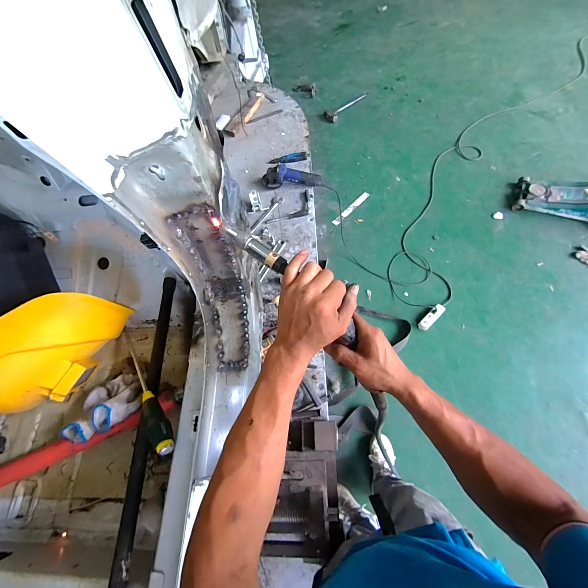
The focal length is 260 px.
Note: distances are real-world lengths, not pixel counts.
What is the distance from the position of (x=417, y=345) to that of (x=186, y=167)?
1.451 metres

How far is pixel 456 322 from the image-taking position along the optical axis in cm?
146.0

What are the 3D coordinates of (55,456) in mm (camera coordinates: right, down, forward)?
(-495, 338, 531)

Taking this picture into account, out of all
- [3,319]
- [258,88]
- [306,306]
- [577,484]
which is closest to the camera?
[306,306]

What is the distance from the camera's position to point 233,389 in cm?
48.5

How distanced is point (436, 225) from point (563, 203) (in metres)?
0.802

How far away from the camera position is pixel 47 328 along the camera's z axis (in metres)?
0.475

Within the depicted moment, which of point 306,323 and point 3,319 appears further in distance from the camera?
point 3,319

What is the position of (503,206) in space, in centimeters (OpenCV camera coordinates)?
(142.2, -59.0, 179.1)

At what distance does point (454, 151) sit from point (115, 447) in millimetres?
2747

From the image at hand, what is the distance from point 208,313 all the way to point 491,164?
2.502 m

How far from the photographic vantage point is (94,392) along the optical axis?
1.864 ft

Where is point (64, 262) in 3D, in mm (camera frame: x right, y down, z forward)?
(-623, -84, 707)

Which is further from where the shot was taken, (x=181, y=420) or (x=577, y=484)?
(x=577, y=484)

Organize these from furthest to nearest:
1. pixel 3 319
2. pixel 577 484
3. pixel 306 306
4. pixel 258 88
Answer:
1. pixel 258 88
2. pixel 577 484
3. pixel 3 319
4. pixel 306 306

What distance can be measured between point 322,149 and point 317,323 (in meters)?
2.337

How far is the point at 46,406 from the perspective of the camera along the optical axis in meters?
0.610

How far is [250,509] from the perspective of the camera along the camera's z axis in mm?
270

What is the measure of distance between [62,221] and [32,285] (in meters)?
0.186

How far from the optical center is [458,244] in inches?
67.03

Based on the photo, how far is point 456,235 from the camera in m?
1.726

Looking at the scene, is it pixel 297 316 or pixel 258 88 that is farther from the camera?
pixel 258 88

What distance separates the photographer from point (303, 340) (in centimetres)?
32.9
